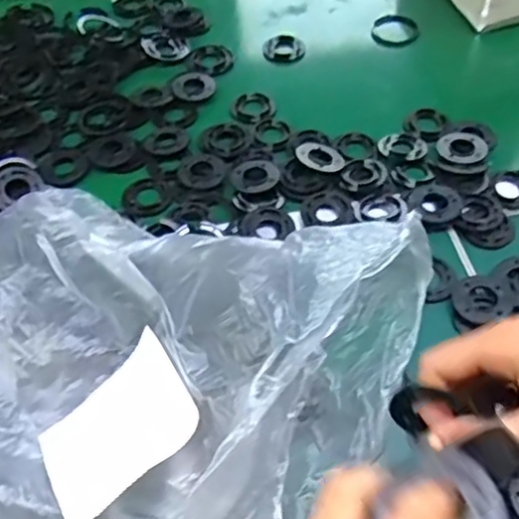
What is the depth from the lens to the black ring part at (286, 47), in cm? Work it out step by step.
Edges: (262, 49), (305, 49)
Real size parallel to the image plane ≈ 4.7 cm
Apparent size = 305 − 262 = 43 px
Focal length ≈ 640 px
Depth = focal length × real size / apparent size = 640 × 4.7 / 43 = 70.0 cm
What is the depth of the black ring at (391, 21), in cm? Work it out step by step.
Edges: (370, 31), (419, 31)
Real size parallel to the image plane ≈ 5.4 cm
Apparent size = 419 − 370 = 49 px
Depth = focal length × real size / apparent size = 640 × 5.4 / 49 = 70.5 cm
